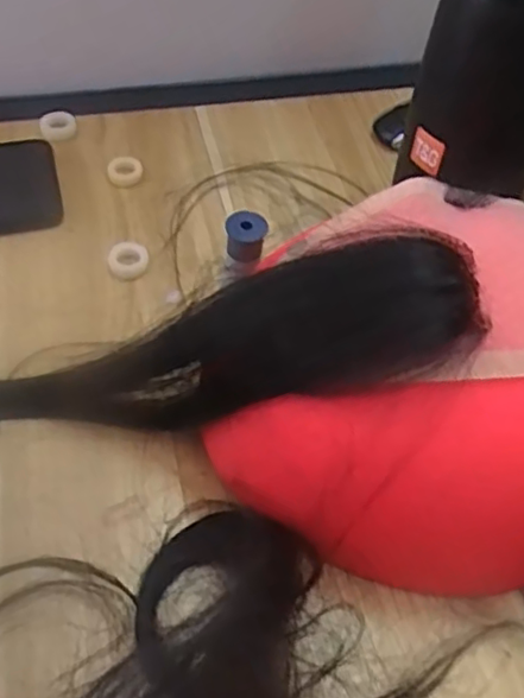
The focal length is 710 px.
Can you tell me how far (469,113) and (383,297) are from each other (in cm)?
12.9

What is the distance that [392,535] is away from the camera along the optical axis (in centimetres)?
27.0

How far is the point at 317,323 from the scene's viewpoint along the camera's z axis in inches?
10.21

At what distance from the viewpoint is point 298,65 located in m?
0.530

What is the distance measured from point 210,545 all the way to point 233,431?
5.2cm

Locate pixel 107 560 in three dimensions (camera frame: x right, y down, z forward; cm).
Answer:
(-6.7, 9.2, 30.8)

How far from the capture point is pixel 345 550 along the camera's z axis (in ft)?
0.908

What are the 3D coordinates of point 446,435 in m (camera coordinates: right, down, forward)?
(0.063, 0.030, 0.249)

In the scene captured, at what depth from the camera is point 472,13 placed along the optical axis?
1.005 ft

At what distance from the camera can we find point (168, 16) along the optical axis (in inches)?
18.11

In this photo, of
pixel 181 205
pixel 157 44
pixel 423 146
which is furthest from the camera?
pixel 157 44

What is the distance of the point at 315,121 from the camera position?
1.651ft

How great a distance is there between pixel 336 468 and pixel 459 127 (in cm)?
17.7

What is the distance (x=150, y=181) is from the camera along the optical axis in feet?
1.487

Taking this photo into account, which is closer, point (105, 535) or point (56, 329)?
point (105, 535)

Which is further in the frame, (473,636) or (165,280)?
(165,280)

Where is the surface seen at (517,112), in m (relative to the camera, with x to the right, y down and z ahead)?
(0.114, -0.106, 0.319)

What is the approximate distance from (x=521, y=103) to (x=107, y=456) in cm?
24.9

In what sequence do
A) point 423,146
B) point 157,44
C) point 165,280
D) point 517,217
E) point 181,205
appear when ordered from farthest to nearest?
point 157,44
point 181,205
point 165,280
point 423,146
point 517,217

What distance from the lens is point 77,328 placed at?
37.5 centimetres

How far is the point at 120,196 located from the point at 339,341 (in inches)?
9.57

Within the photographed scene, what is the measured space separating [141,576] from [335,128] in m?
0.339
